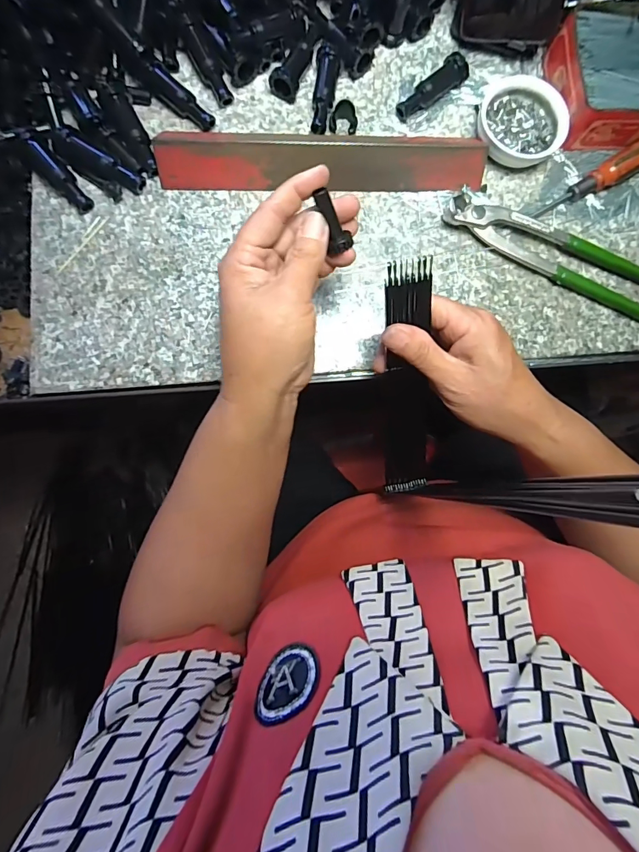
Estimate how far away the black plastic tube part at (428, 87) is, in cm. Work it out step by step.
Endpoints: (400, 121), (466, 59)
Actual size ~ 7.6 cm
Apparent size = sqrt((466 - 400)**2 + (121 - 59)**2) = 91 px
Focal length ~ 430 px
Distance from the camera = focal length * actual size / apparent size = 430 * 7.6 / 91 = 35.9 cm
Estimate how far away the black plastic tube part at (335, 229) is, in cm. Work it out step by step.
Endpoints: (324, 187), (342, 254)
Actual size ~ 4.2 cm
Apparent size = sqrt((342 - 324)**2 + (254 - 187)**2) = 69 px
Distance from the camera = focal length * actual size / apparent size = 430 * 4.2 / 69 = 26.2 cm
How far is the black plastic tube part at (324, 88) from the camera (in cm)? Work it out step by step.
Endpoints: (329, 44), (321, 135)
Actual size ~ 7.6 cm
Apparent size = sqrt((329 - 321)**2 + (135 - 44)**2) = 91 px
Distance from the camera = focal length * actual size / apparent size = 430 * 7.6 / 91 = 35.9 cm
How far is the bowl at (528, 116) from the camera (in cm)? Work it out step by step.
Endpoints: (523, 74), (523, 169)
Actual size ~ 7.9 cm
Apparent size = 169 - 74 = 95 px
Distance from the camera = focal length * actual size / apparent size = 430 * 7.9 / 95 = 35.8 cm
